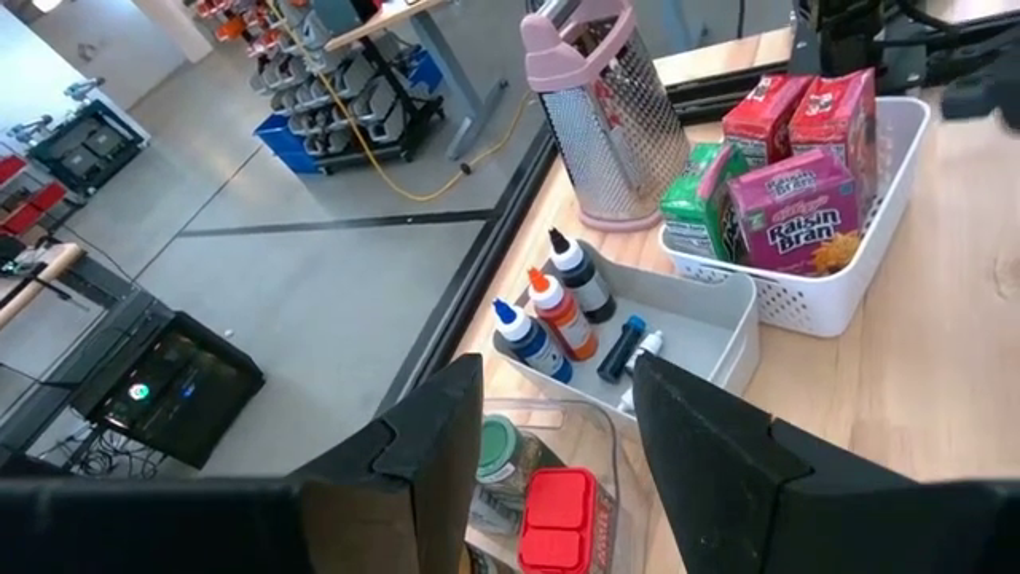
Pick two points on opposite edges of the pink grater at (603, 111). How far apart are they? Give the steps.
Actual size ≈ 12.9 cm
Edges: (553, 131), (663, 89)
Apparent size = √((663 − 553)² + (131 − 89)²) = 118 px
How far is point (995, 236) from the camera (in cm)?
39.3
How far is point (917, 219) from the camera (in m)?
0.433
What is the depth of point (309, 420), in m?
2.035
